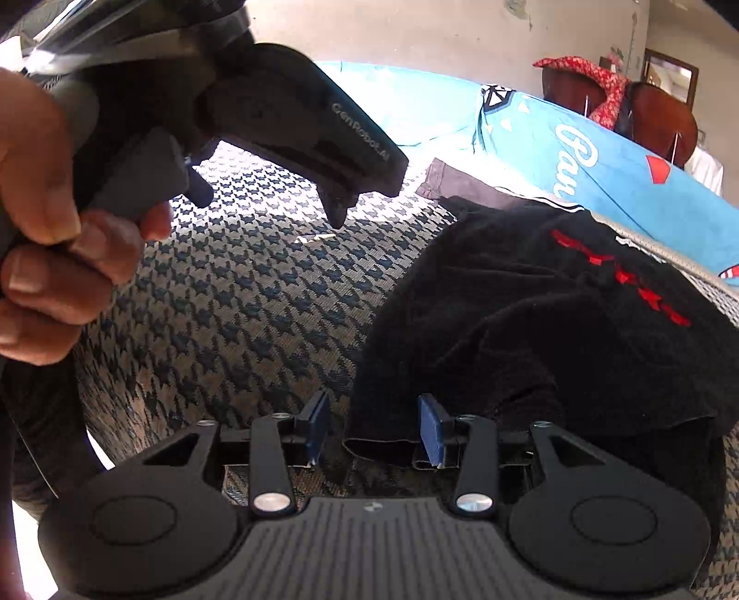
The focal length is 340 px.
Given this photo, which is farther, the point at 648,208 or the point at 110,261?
the point at 648,208

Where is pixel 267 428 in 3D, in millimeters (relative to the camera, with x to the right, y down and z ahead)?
(-28, 29, 86)

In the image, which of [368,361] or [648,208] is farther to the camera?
[648,208]

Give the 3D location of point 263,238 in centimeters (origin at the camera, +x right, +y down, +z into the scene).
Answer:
(-9.5, -7.2, 28.6)

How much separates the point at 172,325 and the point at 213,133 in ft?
0.42

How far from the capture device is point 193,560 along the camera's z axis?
3.8 cm

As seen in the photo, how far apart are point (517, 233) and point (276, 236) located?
9.60 inches

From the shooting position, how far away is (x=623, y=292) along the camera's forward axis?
0.966 ft

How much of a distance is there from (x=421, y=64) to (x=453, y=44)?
190 mm

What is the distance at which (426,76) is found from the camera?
1.629ft

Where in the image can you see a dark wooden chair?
(647, 111)

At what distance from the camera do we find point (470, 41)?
1.02m

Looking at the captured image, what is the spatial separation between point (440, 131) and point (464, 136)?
0.135 feet

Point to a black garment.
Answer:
(531, 323)

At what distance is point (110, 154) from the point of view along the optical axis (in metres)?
0.08

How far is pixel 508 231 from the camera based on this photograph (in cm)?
33.5

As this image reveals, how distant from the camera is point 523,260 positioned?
29.4 cm

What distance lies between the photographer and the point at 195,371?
0.17 meters

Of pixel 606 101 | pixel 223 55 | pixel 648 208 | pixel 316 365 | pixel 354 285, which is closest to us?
pixel 223 55
